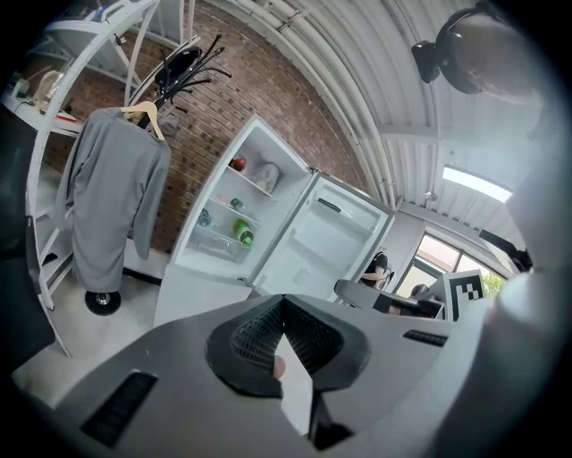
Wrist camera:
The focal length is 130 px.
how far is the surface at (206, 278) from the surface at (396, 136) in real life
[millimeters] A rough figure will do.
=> 2242 mm
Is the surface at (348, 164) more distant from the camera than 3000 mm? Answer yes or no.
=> No
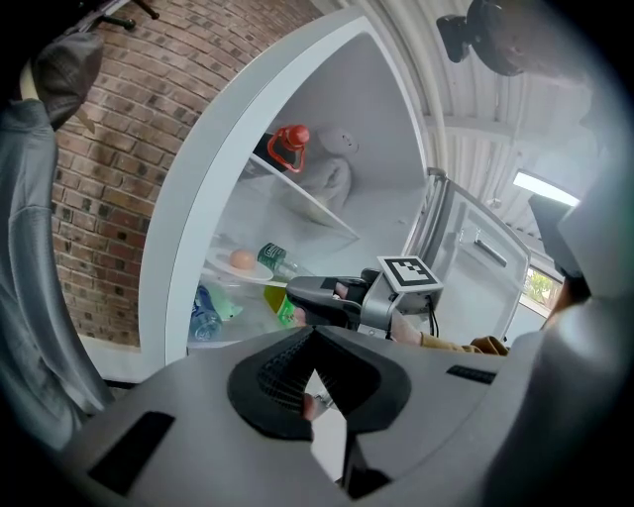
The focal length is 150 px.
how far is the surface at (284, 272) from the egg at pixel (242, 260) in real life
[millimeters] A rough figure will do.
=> 128 mm
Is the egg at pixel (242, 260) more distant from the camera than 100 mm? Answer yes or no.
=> Yes
